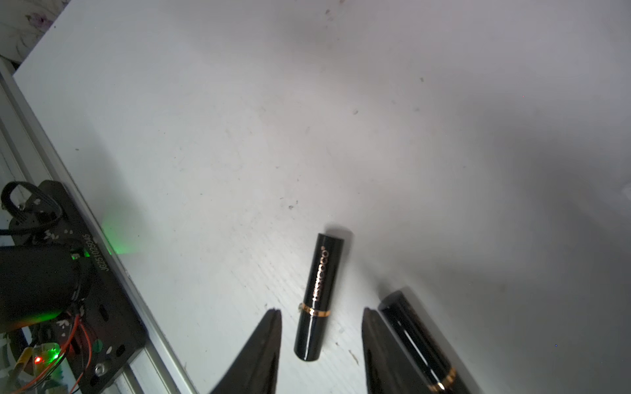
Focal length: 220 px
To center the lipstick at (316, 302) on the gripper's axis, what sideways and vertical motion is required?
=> 0.2 centimetres to the left, 4.1 centimetres down.
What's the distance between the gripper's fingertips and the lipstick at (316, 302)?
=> 5.9 centimetres.
